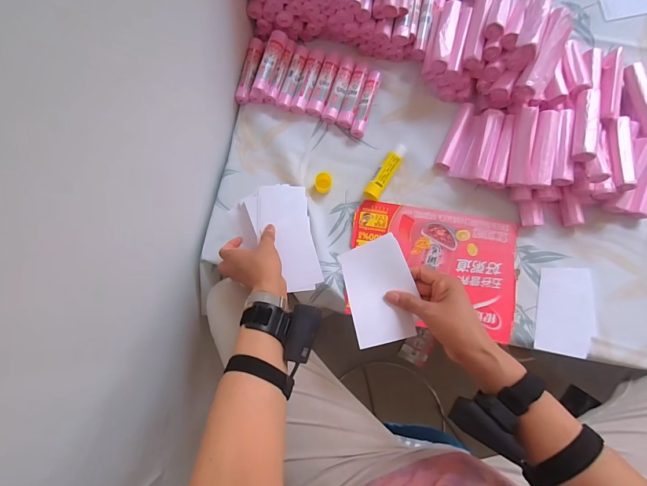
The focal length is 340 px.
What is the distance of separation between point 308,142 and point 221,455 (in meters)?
0.493

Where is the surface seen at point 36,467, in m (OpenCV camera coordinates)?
(-0.345, 0.270, 0.405)

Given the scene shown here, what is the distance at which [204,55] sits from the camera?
1.776 feet

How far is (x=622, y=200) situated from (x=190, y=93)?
2.390 ft

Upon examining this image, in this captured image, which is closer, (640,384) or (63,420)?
(63,420)

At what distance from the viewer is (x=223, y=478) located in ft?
0.965

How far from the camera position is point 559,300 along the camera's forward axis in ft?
1.915

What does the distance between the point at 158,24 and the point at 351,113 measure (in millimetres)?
321

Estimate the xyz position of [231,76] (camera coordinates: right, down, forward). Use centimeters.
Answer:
(-16.8, -30.4, 61.7)

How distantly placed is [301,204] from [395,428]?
1.379 feet

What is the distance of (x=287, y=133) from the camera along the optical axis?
24.29 inches

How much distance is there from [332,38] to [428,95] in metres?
0.219

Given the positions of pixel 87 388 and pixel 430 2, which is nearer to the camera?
pixel 87 388

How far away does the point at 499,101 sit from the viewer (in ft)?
1.873

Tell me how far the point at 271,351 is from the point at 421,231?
33.1 cm

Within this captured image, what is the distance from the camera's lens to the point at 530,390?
1.117 feet

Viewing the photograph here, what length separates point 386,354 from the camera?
3.360ft

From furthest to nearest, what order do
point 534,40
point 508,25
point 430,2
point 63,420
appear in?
point 430,2 > point 508,25 > point 534,40 > point 63,420

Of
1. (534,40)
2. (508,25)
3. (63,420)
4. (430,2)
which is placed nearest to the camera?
(63,420)

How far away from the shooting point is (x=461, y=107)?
0.605 meters

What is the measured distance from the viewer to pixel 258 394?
353 millimetres

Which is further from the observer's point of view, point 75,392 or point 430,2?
point 430,2

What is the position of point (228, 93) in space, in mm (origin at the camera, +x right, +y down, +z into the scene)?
(-173, -273, 614)
